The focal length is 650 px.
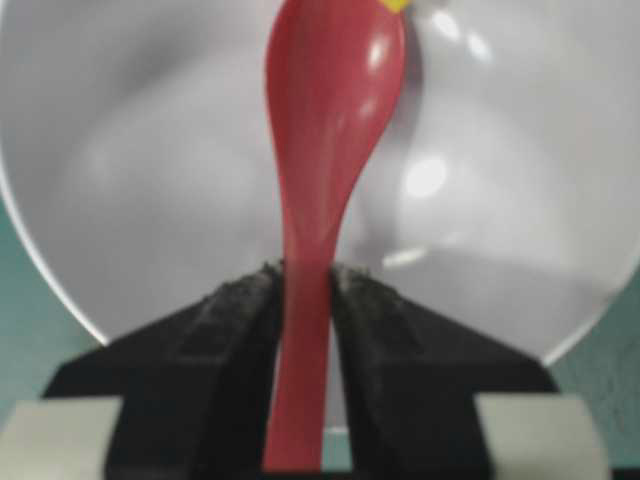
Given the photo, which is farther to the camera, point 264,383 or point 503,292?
point 503,292

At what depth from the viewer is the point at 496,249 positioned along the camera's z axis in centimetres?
16.8

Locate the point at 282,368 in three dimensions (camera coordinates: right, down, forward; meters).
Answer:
(-0.007, 0.024, 0.132)

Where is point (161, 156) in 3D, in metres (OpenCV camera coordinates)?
(-0.044, -0.027, 0.184)

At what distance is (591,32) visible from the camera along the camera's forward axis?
136 millimetres

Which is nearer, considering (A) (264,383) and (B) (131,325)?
(A) (264,383)

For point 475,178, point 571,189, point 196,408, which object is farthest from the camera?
point 475,178

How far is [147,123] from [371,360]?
0.115 m

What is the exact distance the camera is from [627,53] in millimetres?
129

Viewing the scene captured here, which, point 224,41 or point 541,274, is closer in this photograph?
point 541,274

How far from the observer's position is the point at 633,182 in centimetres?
13.6

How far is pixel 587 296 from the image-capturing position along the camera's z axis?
144mm

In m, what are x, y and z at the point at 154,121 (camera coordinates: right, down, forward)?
(-0.045, -0.036, 0.181)

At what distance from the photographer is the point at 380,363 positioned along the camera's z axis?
0.086m

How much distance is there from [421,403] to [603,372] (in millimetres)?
165

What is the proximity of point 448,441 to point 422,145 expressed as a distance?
0.126 meters

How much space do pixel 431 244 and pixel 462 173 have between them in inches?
0.84

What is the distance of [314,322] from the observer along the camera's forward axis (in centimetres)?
13.7

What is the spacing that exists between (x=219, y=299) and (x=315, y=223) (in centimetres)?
3.9

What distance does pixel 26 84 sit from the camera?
15.0cm

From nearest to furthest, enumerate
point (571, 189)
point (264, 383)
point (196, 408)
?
point (196, 408) → point (264, 383) → point (571, 189)

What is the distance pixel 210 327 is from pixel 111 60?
94 millimetres

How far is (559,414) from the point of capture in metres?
0.070
